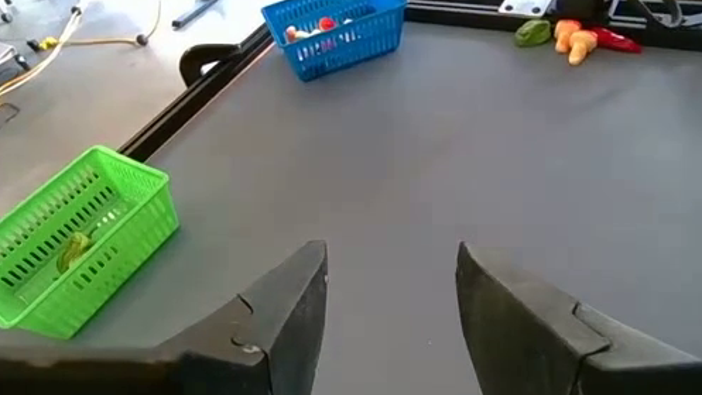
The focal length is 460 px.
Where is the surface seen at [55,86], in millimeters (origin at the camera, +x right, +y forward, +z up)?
(-1729, 2624, 649)

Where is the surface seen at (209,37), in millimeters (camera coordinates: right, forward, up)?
(-829, 2647, 940)

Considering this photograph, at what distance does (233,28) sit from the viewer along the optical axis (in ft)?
8.721

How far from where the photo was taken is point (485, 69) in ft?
1.594

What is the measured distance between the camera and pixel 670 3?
0.442m

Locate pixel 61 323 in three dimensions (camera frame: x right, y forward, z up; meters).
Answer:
(-0.216, 0.337, -0.094)

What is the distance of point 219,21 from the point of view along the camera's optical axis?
2.752 meters

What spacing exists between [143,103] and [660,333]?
2.428m

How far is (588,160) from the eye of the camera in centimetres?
37.8

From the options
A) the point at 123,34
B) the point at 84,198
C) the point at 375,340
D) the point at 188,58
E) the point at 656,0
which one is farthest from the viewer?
the point at 123,34

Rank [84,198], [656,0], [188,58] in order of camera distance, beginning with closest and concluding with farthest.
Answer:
[84,198] < [656,0] < [188,58]

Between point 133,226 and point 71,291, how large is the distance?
0.207 ft

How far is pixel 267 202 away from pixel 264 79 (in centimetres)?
20.5

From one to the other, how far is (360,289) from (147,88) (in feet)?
7.927

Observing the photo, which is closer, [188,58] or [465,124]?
[465,124]

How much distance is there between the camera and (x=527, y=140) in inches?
15.97

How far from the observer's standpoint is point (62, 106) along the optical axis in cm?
244.8

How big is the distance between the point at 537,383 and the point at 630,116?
41.0cm

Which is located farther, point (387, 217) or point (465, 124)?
point (465, 124)

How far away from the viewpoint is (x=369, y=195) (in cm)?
39.7

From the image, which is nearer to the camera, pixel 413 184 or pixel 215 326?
pixel 215 326

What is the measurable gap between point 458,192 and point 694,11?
33.0 centimetres

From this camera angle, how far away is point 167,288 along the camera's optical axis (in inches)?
14.56
